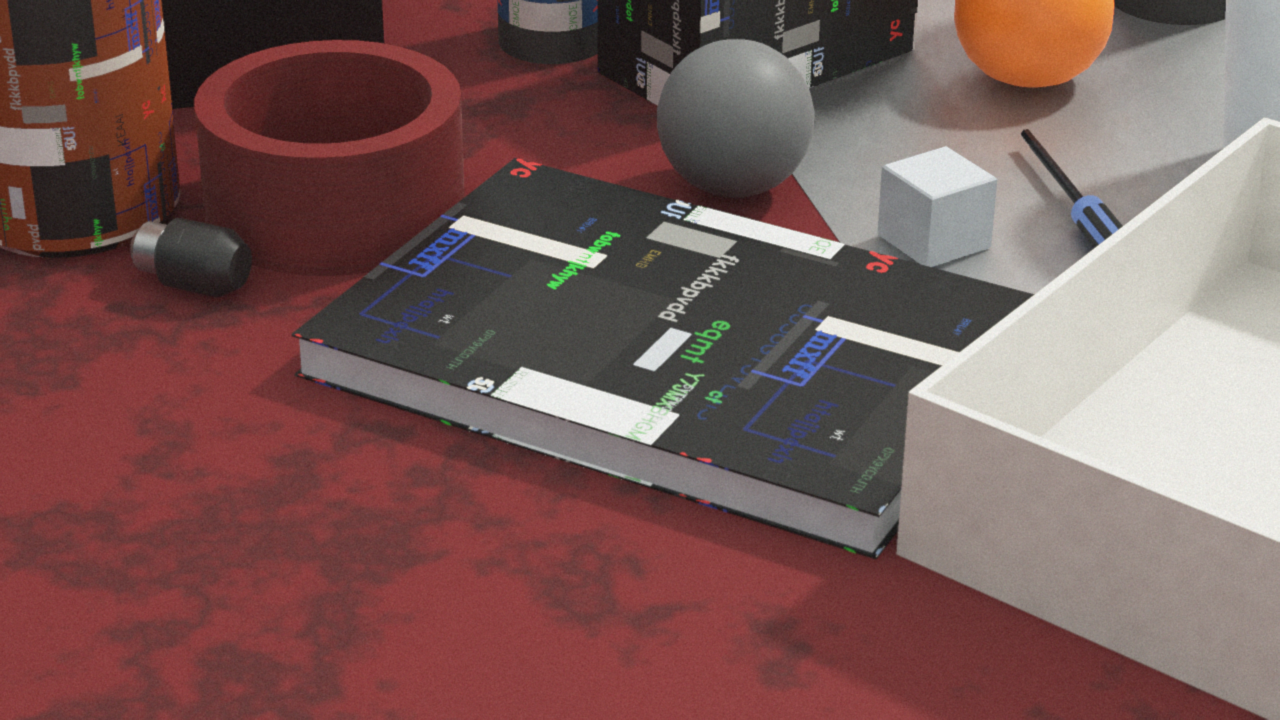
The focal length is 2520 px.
In the real scene, the ball near x=735, y=118 and point x=988, y=62 are separated by 152 mm, point to point.
The camera sees the ball near x=735, y=118 at a depth of 921 mm.
Measured from the camera, the cube near x=936, y=207 is 902 mm away.
The depth of point x=1087, y=181 minus the depth of point x=305, y=640 comes out to 242 mm.
Between point x=495, y=152 and the book near x=660, y=346, the lens is nearest to the book near x=660, y=346.
Comparing point x=988, y=62 and point x=109, y=555, the smaller distance from the camera belongs to point x=109, y=555.
The distance between the lens and point x=989, y=398 is 775 mm.
